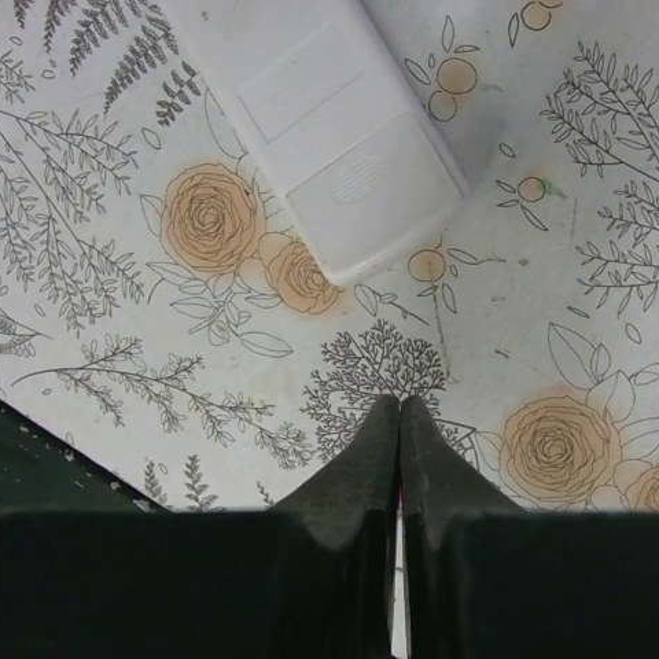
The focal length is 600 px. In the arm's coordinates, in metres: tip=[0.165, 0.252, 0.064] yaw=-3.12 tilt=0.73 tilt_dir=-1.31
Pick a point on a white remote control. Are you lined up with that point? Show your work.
White remote control: at (302, 74)
Going straight down, the gripper lands at: (437, 359)
Error right in the picture ~ -0.038 m
Error up in the picture ~ 0.091 m
Picture right, in the arm's axes = (cos(yaw), sin(yaw)) = (cos(-3.12), sin(-3.12)) = (-1.000, -0.022)
Picture up, in the arm's axes = (-sin(yaw), cos(yaw)) = (0.022, -1.000)
Move = error right * picture right + error up * picture up = -0.038 * (-1.000, -0.022) + 0.091 * (0.022, -1.000) = (0.040, -0.090) m
Target = tip + move = (0.165, 0.252) + (0.040, -0.090) = (0.205, 0.162) m
Distance to move = sqrt(0.040**2 + (-0.090)**2) = 0.098 m
Lined up (within 0.02 m)? 0.098 >= 0.02, so no
